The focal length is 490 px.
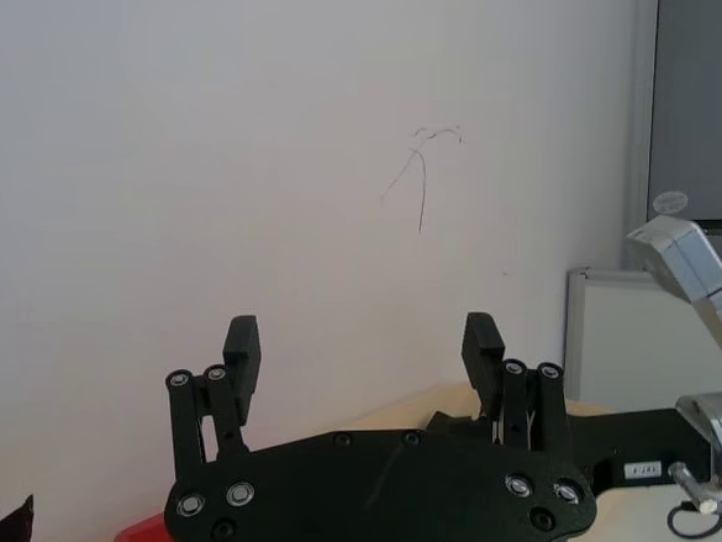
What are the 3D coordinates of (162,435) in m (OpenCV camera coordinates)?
(-0.187, 0.154, 0.450)

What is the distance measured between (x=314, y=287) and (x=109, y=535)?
0.307 metres

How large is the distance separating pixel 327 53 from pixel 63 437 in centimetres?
46.0

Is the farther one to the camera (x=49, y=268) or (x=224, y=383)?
(x=49, y=268)

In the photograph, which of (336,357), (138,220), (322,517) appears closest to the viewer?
(322,517)

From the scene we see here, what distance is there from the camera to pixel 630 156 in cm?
109.5

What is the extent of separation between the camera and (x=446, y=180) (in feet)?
2.293

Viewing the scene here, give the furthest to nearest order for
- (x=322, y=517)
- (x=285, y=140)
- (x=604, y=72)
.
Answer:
(x=604, y=72) → (x=285, y=140) → (x=322, y=517)

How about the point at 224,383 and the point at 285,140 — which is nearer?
the point at 224,383

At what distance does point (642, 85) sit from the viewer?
1097 mm

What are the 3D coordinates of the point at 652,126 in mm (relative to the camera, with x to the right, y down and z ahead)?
(657, -326, 1100)

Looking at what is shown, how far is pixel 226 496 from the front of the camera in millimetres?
98

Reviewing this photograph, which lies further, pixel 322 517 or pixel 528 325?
pixel 528 325

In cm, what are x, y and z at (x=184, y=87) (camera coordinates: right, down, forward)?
(-16.0, -16.7, 44.3)

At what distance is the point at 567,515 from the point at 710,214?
1.175m

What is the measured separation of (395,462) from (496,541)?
0.084ft

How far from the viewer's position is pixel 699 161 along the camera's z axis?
40.82 inches

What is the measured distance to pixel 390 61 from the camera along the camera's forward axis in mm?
611

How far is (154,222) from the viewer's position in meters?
0.434

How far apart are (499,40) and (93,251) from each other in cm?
65.5

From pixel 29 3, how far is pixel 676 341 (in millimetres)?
964

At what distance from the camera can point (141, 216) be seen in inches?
16.74

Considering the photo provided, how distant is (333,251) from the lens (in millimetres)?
573
